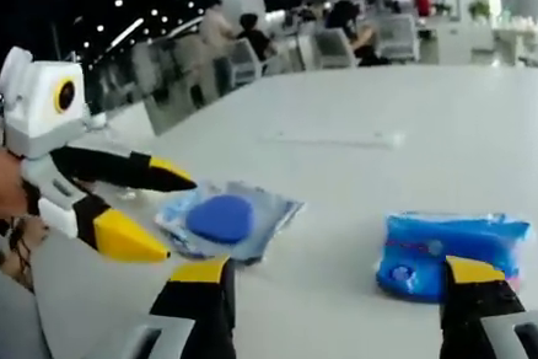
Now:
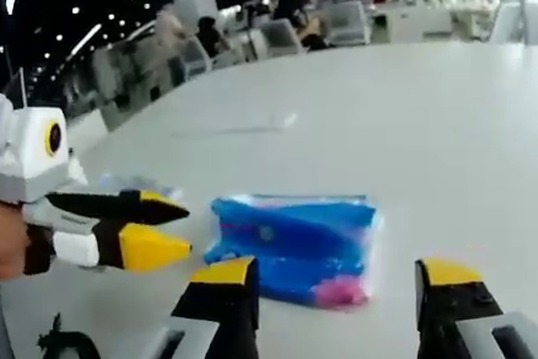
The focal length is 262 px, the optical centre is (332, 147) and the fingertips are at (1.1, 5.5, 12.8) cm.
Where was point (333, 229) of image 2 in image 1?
[499, 241]
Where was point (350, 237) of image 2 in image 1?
[508, 249]
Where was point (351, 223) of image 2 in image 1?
[510, 236]
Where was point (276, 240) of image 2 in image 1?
[443, 253]
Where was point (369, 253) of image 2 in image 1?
[518, 262]
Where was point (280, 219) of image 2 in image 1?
[446, 234]
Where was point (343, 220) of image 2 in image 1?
[504, 234]
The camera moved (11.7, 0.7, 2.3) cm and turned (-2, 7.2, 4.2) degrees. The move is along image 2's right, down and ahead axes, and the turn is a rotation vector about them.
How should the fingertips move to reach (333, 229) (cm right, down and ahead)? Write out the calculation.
In image 1: (499, 241)
Lens distortion: too large to triangulate
Estimated depth ≈ 17.1 cm
Right of the camera ≈ 0.0 cm
Down from the camera ≈ 5.5 cm
Offset = (right, down, depth) − fingertips = (0.0, 5.5, 17.1) − (1.1, 5.5, 12.8) = (-1.1, 0.0, 4.3) cm
Between the fingers? no
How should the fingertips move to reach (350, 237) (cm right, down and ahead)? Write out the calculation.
In image 1: (508, 249)
Lens distortion: too large to triangulate
Estimated depth ≈ 16.8 cm
Right of the camera ≈ 1.2 cm
Down from the camera ≈ 6.1 cm
Offset = (right, down, depth) − fingertips = (1.2, 6.1, 16.8) − (1.1, 5.5, 12.8) = (0.1, 0.6, 4.0) cm
Between the fingers? no
